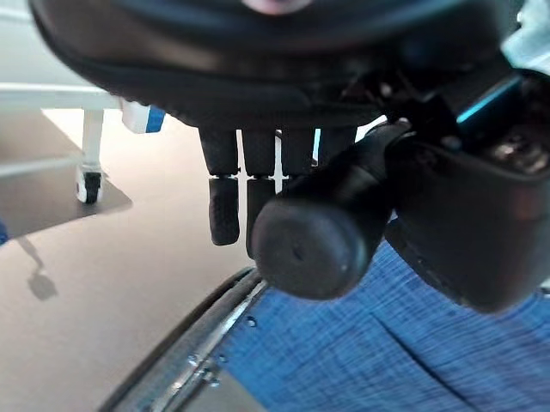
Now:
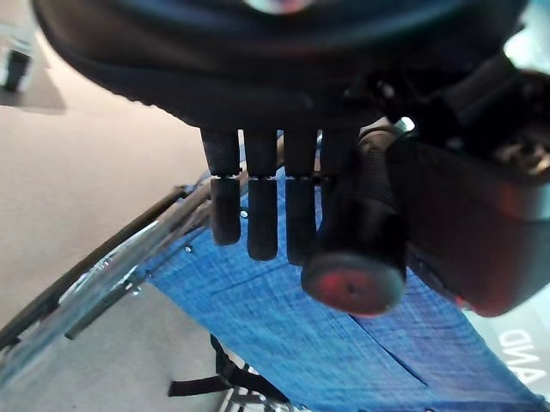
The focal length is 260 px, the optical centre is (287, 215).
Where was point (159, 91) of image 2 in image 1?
on the gripper
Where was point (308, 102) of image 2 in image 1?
on the gripper
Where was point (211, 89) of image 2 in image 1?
on the gripper
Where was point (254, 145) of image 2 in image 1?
on the gripper
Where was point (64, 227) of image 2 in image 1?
[172, 292]
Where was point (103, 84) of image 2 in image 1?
on the gripper
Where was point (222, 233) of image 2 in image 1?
on the gripper
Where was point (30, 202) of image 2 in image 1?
[141, 281]
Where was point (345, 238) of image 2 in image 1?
on the gripper
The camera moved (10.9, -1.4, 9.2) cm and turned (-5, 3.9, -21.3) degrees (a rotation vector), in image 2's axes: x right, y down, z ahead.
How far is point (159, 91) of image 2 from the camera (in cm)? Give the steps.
In image 1: it moves with the camera, so can't triangulate
Estimated depth ~ 6.2 cm
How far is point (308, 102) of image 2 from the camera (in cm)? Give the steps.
In image 1: it moves with the camera, so can't triangulate
Estimated depth ~ 6.7 cm
